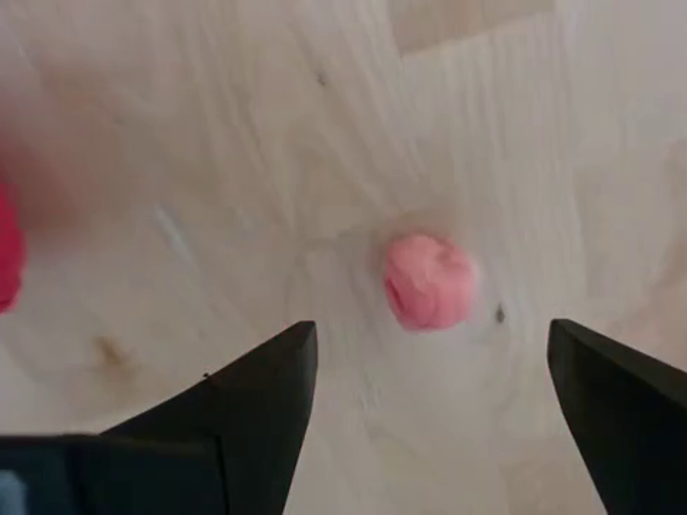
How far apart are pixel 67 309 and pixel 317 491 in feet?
0.368

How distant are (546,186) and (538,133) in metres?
0.018

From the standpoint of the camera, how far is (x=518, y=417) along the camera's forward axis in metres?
0.180

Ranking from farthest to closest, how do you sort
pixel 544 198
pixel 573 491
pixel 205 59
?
pixel 573 491 > pixel 544 198 > pixel 205 59

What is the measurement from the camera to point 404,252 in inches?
5.49

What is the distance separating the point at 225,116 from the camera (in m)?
0.133

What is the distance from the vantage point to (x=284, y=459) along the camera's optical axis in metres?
0.084

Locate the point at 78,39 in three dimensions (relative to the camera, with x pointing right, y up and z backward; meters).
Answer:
(-0.067, 0.056, -0.124)

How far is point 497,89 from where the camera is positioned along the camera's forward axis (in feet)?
0.446

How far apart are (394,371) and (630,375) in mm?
104

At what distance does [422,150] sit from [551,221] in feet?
0.170

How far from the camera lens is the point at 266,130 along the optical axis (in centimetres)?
13.6

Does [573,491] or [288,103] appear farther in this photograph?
[573,491]

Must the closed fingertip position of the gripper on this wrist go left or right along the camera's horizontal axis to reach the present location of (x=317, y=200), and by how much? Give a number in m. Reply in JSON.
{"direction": "left", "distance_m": 0.029}

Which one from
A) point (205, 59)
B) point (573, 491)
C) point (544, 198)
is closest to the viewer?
point (205, 59)

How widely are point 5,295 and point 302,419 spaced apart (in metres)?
0.080

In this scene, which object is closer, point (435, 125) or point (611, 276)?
point (435, 125)

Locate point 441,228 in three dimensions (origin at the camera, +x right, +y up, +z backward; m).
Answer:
(0.033, 0.010, -0.150)

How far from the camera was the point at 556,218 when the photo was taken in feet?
0.496

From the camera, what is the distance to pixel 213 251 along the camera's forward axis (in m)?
0.147

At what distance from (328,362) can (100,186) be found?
8.9cm

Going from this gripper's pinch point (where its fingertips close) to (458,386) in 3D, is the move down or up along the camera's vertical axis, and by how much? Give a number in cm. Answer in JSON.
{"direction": "down", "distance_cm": 3.0}

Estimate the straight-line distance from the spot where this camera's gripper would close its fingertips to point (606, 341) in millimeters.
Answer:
38

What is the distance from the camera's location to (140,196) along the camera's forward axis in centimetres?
13.9

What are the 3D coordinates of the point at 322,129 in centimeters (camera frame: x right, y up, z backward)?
(-0.6, 3.7, -13.6)

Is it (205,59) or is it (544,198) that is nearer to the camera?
(205,59)

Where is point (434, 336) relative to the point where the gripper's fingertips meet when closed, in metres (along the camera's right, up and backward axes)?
(0.012, -0.009, -0.056)
